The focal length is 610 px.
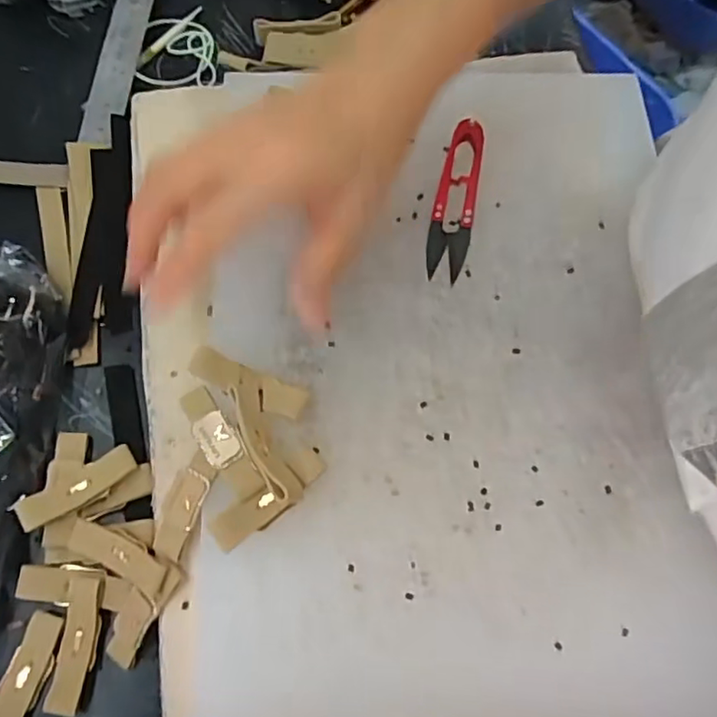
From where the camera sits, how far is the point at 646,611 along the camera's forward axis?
0.935 ft

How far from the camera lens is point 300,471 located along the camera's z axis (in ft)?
0.933

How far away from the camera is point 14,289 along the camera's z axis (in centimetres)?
30.3

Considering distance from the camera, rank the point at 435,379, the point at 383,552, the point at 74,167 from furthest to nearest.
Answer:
1. the point at 74,167
2. the point at 435,379
3. the point at 383,552

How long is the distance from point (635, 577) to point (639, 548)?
13 mm

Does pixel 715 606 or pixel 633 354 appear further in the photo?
pixel 633 354

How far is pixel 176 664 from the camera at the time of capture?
272 mm

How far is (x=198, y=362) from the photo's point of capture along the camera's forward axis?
0.953ft

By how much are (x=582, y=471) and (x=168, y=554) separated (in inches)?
7.92

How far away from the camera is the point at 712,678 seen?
27.8cm

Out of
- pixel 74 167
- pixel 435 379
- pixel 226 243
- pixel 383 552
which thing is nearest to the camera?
pixel 226 243

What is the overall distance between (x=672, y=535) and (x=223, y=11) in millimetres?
449

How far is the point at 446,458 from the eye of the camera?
0.977ft

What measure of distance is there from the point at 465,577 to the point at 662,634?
0.087 metres

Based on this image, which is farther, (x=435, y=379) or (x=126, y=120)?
(x=126, y=120)

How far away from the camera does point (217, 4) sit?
44.9 cm

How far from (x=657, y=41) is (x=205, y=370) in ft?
5.738

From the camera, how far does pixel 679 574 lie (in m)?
0.293

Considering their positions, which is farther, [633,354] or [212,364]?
[633,354]

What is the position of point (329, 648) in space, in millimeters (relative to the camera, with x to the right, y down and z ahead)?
(-14, 125, 264)

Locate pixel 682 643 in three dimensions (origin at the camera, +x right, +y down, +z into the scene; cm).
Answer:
(13.9, 12.4, 28.1)

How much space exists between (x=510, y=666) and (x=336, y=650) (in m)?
0.075

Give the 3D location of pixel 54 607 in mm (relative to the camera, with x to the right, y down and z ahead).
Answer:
(-154, 126, 293)
